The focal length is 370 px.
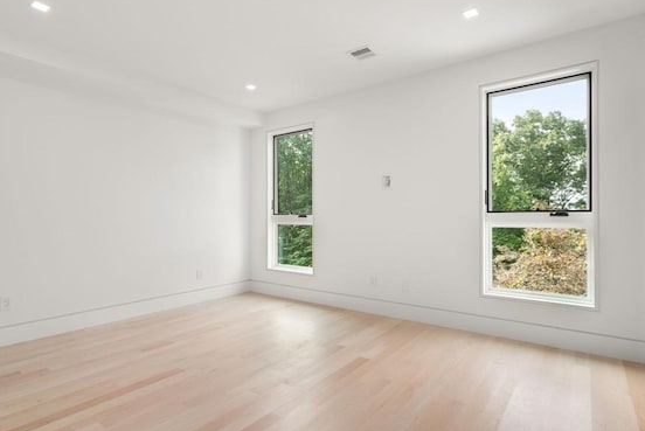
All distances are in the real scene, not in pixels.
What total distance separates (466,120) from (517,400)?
8.81 feet

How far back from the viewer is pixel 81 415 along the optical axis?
2.25m

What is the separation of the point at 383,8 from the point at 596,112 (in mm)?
2073

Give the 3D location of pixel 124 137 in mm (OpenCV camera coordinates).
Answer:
(-2420, -956, 4493)

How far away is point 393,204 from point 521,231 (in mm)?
1397

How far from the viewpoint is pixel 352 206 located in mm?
4876

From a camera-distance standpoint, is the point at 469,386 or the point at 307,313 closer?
the point at 469,386

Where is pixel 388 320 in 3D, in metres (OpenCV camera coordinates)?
(0.77, 1.22, 4.32)

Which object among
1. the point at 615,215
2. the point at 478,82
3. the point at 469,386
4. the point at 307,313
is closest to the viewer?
the point at 469,386

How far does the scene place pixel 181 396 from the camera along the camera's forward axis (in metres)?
2.49

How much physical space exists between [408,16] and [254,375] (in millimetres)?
3125

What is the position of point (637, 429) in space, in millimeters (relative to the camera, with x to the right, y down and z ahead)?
(1803, 1225, 2144)

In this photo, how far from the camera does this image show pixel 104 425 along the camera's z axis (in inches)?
84.2

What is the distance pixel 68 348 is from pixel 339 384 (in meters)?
2.60

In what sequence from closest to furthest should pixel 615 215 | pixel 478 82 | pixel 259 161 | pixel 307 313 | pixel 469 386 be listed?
pixel 469 386, pixel 615 215, pixel 478 82, pixel 307 313, pixel 259 161

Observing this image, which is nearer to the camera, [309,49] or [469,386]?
[469,386]

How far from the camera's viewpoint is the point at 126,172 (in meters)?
4.51

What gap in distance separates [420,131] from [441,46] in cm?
96

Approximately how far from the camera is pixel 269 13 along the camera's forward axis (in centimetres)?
298

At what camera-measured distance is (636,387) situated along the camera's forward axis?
8.65 ft

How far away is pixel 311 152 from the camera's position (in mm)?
5412

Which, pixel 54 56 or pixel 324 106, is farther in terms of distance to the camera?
pixel 324 106

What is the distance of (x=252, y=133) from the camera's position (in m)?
6.08
